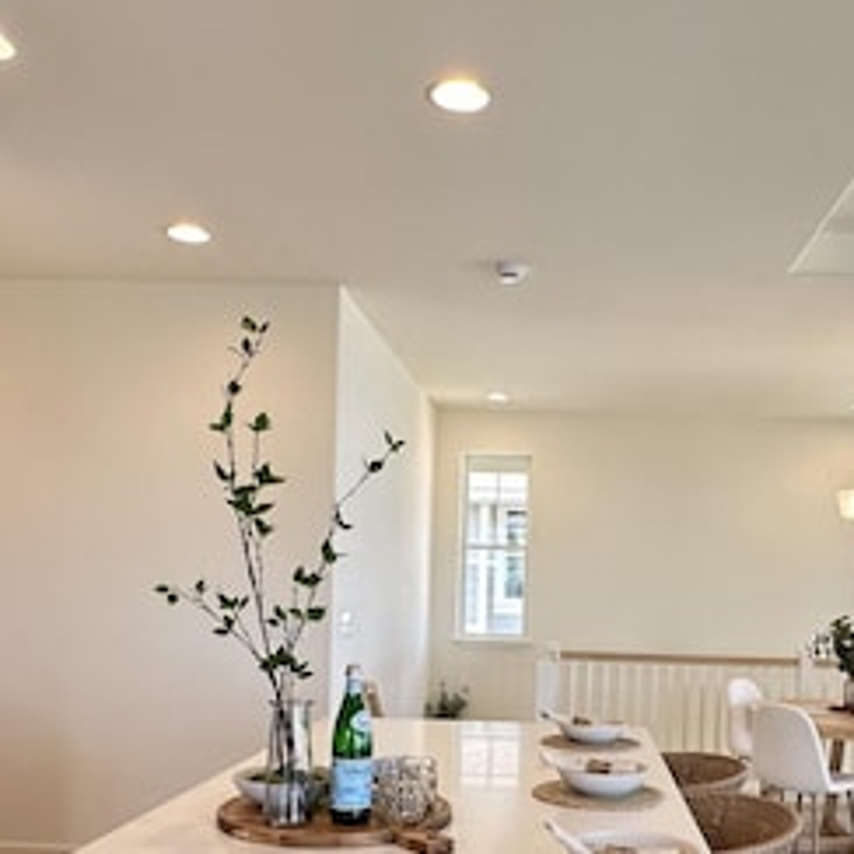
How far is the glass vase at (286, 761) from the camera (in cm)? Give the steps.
Edge pixels: (296, 694), (286, 828)
Actual span ≈ 23.2 cm
Span in the image = √((296 - 286)² + (828 - 694)²) = 134 px
Focal length ≈ 1020 px
Distance = focal length × actual span / span in the image = 1020 × 23.2 / 134 = 176.6 cm
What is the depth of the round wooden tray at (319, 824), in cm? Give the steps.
Edge pixels: (215, 822), (451, 827)
Actual span ≈ 39.8 cm
Span in the image = √((451 - 215)² + (827 - 822)²) = 236 px
Distance = focal length × actual span / span in the image = 1020 × 39.8 / 236 = 172.0 cm
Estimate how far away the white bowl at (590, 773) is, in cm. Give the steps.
Edge pixels: (546, 766), (648, 773)
Actual span ≈ 21.2 cm
Span in the image = √((648 - 546)² + (773 - 766)²) = 102 px
Distance = focal length × actual span / span in the image = 1020 × 21.2 / 102 = 212.0 cm
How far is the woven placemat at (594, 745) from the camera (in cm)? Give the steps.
Edge pixels: (538, 741), (639, 744)
Actual span ≈ 26.4 cm
Span in the image = √((639 - 538)² + (744 - 741)²) = 101 px
Distance = focal length × actual span / span in the image = 1020 × 26.4 / 101 = 266.6 cm
